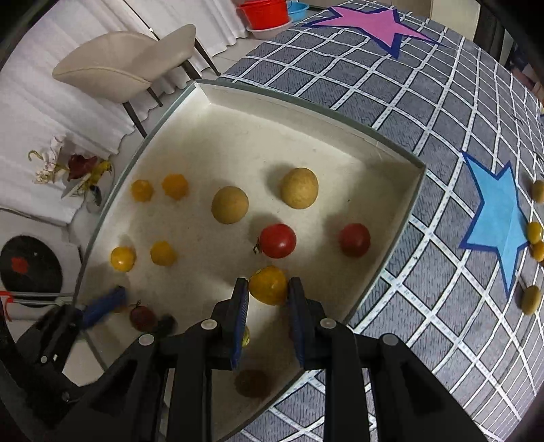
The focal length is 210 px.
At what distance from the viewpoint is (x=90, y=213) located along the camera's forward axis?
1.12 meters

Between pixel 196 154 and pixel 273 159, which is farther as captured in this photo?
pixel 196 154

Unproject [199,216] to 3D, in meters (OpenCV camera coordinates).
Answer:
(-0.053, -0.012, 0.159)

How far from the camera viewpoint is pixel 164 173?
182 millimetres

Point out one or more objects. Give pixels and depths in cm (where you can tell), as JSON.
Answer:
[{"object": "yellow tomato", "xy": [268, 285], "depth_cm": 11.1}, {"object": "bright red tomato", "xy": [278, 241], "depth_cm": 12.1}, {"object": "checked worktop", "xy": [442, 136]}]

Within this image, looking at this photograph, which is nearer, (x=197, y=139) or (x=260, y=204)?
(x=260, y=204)

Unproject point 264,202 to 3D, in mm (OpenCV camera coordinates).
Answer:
(-2, -21, 147)

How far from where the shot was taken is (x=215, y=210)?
0.442 ft

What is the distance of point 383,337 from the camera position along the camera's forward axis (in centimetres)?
6.5

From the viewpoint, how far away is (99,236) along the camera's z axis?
0.533 feet

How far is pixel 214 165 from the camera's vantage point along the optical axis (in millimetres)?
166

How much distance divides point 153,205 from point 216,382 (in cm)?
16.5

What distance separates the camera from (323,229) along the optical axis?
0.438 ft

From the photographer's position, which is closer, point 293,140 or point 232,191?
point 232,191

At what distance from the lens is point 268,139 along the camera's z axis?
6.24 inches

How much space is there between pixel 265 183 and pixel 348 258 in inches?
3.10

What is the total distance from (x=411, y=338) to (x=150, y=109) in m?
1.67

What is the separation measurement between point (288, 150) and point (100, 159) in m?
1.60
